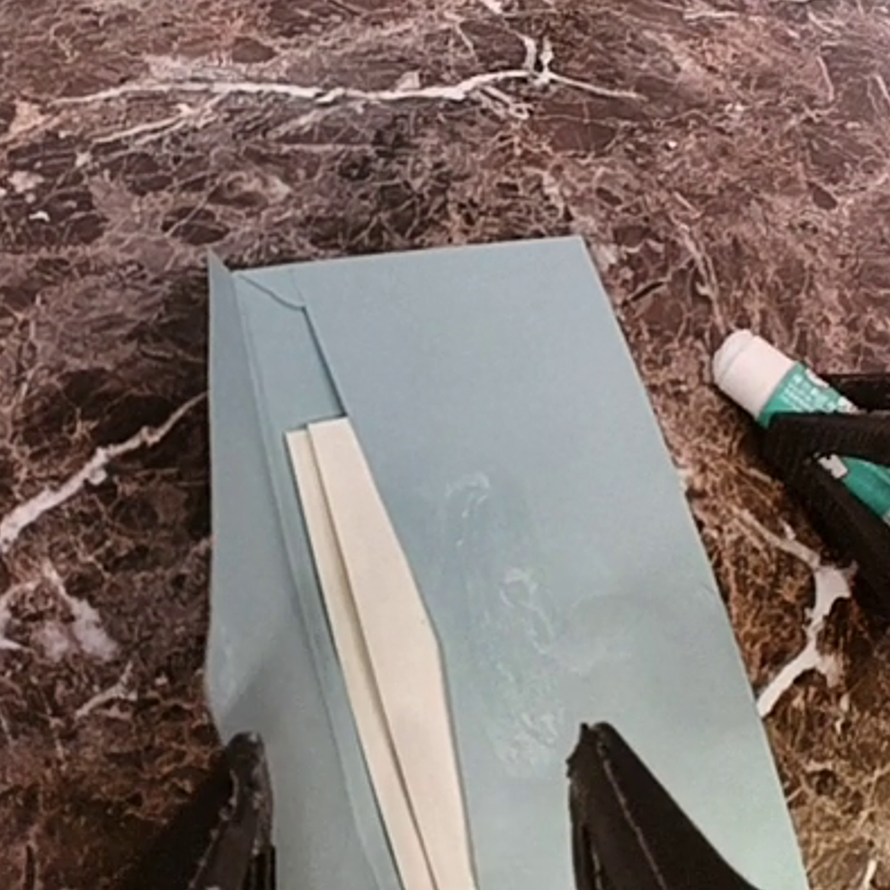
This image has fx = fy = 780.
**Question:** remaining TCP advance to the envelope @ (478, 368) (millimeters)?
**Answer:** About 134 millimeters.

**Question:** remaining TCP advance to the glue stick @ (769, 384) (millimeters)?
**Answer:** About 133 millimeters.

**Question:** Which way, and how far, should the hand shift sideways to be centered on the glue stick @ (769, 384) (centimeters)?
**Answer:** 10.7 centimeters right.

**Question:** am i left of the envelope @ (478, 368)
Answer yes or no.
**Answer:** Yes.

